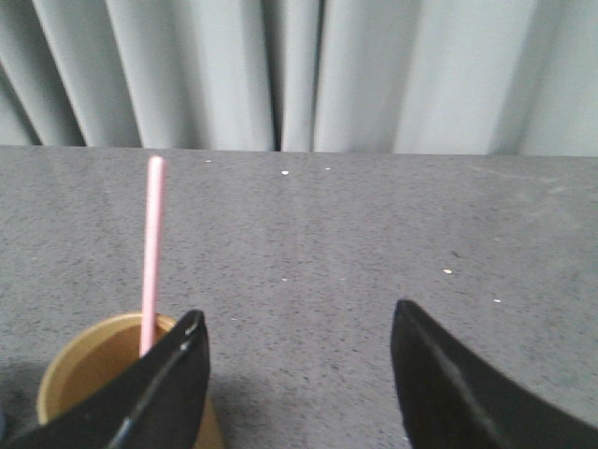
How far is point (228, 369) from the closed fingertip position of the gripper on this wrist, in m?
0.29

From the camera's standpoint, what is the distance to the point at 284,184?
1.904 ft

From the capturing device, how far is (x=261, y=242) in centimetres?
50.1

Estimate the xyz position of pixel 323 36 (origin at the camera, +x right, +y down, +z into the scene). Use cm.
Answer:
(3.2, -20.7, 54.2)

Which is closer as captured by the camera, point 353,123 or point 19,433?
point 19,433

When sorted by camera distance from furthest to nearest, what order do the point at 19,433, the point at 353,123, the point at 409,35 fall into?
the point at 353,123
the point at 409,35
the point at 19,433

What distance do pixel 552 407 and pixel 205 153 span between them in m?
0.60

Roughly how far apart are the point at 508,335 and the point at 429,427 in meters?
0.36

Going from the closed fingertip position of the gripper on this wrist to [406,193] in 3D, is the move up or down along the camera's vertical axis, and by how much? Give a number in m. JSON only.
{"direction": "up", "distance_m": 0.057}

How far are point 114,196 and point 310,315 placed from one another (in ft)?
0.98

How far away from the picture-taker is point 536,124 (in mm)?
633

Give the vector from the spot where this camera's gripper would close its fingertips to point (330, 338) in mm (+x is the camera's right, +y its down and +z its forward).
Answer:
(27, 78, 291)

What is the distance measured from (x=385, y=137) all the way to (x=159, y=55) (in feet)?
1.05

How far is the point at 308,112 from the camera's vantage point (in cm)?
60.5

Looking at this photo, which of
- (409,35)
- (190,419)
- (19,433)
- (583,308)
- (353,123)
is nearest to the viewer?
(190,419)

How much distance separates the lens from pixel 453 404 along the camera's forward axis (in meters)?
0.07

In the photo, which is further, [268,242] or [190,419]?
[268,242]

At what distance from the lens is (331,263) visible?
0.48 meters

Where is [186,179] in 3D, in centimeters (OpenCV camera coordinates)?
(-14.1, -4.4, 59.3)

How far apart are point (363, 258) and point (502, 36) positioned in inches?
11.80

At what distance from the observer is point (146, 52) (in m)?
0.57

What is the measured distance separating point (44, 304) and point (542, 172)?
58.8cm

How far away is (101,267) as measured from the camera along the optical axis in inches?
18.85

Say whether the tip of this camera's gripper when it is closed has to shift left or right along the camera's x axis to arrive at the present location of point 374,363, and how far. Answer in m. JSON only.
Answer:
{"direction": "right", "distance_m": 0.063}

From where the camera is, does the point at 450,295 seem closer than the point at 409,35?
Yes

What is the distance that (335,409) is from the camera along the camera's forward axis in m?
0.36

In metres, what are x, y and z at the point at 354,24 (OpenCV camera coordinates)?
(0.066, -0.214, 0.526)
